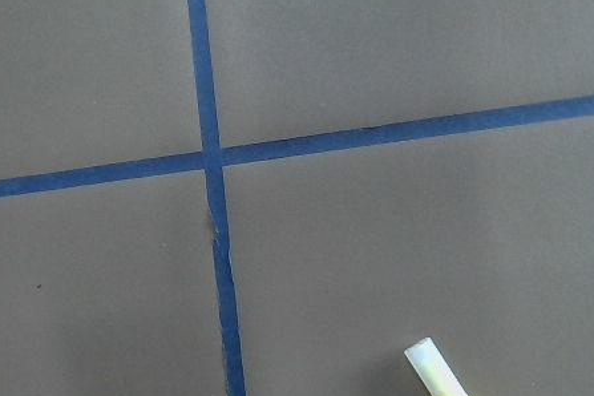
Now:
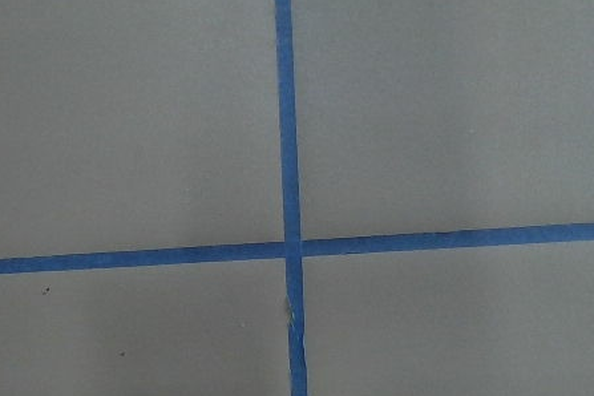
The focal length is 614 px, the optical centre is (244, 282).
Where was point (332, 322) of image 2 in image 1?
[259, 234]
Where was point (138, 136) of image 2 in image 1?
[38, 48]
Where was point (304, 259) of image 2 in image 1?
[225, 169]
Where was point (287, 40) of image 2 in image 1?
out of view
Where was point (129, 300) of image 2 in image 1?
[42, 228]
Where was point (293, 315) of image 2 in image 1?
[216, 230]
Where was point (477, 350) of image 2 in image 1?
[414, 251]
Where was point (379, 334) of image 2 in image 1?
[309, 243]
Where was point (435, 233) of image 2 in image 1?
[363, 128]
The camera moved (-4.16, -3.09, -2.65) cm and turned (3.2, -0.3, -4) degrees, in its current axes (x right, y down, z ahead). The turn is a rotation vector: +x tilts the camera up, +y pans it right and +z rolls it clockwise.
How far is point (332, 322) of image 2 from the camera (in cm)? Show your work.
Match in image 1: (259, 234)
Lens distortion: small
Without the rotation = (259, 234) rotated by (-3.2, 0.3, 4) degrees = (264, 270)
Disparity in x = 264 - 332 = -68 px
Pixels from centre = 264 - 244 = 20 px
Depth = (focal length * move right - pixels from centre * move ahead) / disparity = (614 * (-4.16) - 20 * (-2.65)) / (-68) = (-2554.24 - (-53)) / (-68) = -2501.24 / (-68) = 36.8 cm
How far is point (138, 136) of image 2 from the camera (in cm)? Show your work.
Match in image 1: (38, 48)
Lens distortion: small
Without the rotation = (38, 48) rotated by (-3.2, 0.3, 4) degrees = (61, 74)
Disparity in x = 61 - 138 = -77 px
Pixels from centre = 61 - 244 = -183 px
Depth = (focal length * move right - pixels from centre * move ahead) / disparity = (614 * (-4.16) - (-183) * (-2.65)) / (-77) = (-2554.24 - 484.95) / (-77) = -3039.19 / (-77) = 39.5 cm
